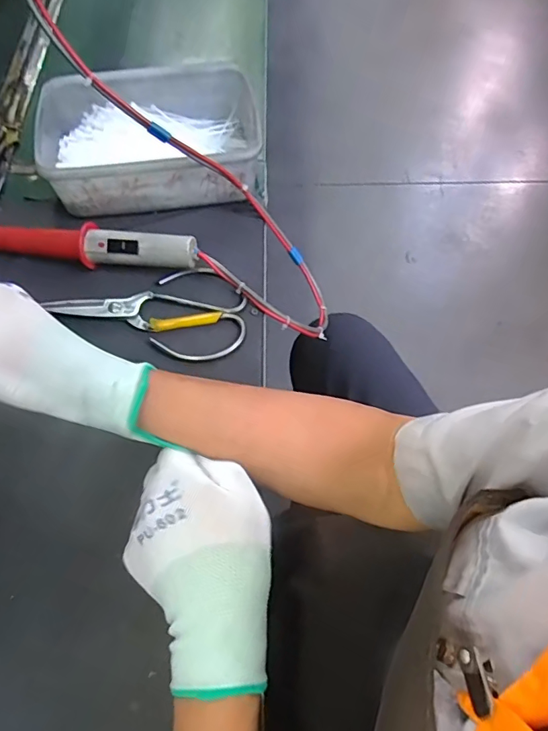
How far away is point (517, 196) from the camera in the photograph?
1561 mm

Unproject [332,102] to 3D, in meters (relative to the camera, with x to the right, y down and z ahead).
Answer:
(0.214, -0.965, 1.801)

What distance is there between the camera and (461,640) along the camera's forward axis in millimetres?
230

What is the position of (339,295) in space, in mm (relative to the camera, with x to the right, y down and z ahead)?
(184, -198, 1362)

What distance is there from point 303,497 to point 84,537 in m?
0.192

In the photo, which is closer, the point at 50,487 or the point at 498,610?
the point at 498,610

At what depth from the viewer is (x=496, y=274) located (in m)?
1.435

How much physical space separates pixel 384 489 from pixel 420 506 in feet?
0.088

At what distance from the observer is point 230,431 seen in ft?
1.027

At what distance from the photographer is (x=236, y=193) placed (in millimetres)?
518

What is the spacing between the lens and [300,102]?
177.5 cm

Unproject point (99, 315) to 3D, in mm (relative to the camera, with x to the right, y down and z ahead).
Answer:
(-165, -47, 449)

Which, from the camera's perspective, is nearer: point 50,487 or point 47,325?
point 47,325

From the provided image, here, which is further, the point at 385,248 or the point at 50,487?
the point at 385,248

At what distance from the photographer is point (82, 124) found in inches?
21.43

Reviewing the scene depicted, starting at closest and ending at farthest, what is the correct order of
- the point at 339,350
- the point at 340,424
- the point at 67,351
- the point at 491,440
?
1. the point at 491,440
2. the point at 67,351
3. the point at 340,424
4. the point at 339,350

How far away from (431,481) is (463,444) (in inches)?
1.54

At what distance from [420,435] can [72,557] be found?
288mm

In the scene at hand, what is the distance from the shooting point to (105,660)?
1.104 ft

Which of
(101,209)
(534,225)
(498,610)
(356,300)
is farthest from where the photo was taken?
(534,225)

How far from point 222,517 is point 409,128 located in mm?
1940

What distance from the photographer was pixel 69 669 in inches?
12.99

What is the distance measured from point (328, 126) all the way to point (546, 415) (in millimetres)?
1814
